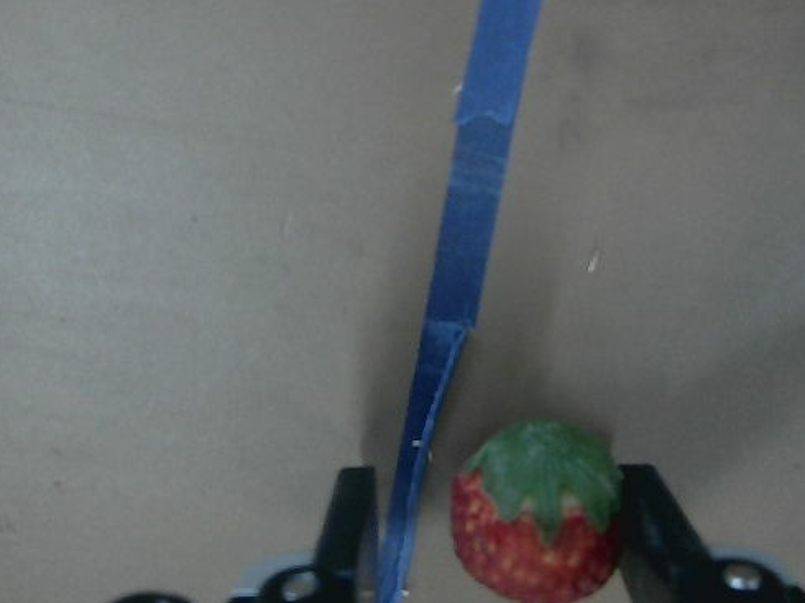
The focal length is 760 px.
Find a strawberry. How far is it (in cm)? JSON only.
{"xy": [536, 503], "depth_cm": 13.3}
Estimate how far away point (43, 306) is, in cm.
14.6
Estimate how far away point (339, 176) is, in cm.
14.0
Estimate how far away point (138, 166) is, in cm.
13.9
